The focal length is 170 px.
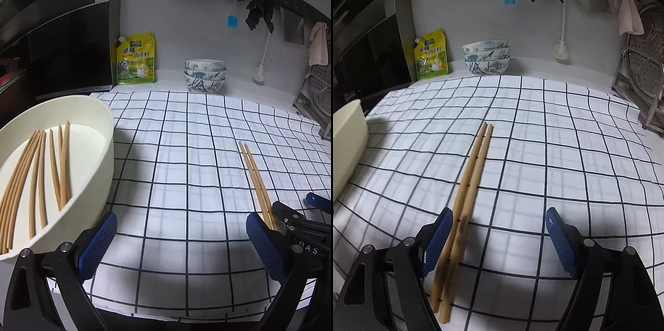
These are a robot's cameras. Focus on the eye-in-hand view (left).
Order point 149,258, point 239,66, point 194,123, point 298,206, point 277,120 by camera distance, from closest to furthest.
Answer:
1. point 149,258
2. point 298,206
3. point 194,123
4. point 277,120
5. point 239,66

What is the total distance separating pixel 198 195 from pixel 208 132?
0.144 m

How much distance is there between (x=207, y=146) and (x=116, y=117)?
0.646 ft

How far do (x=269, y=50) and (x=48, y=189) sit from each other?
2.183 ft

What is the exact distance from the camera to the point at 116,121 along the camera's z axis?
0.321m

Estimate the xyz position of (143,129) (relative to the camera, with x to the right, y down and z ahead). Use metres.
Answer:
(-0.042, -0.068, 0.304)

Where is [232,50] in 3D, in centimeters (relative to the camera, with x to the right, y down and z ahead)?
(20.0, -36.6, 40.1)

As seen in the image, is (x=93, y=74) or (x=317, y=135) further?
(x=93, y=74)

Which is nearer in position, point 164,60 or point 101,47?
point 101,47

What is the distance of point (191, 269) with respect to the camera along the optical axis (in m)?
0.143

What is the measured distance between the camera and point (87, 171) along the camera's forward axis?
0.203m

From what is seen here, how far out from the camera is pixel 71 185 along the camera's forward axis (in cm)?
18.7

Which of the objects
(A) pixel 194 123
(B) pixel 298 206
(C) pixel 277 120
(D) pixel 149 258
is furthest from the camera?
(C) pixel 277 120

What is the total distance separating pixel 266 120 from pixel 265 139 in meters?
0.092

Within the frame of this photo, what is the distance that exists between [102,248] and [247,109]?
1.354 ft

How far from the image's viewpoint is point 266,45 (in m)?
0.350

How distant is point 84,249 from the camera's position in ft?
0.227

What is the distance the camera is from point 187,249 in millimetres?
159

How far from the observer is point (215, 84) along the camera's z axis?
378 mm

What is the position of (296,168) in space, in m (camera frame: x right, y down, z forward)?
(0.247, 0.005, 0.243)

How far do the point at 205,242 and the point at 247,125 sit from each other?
279 millimetres

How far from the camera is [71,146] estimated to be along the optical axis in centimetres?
23.5
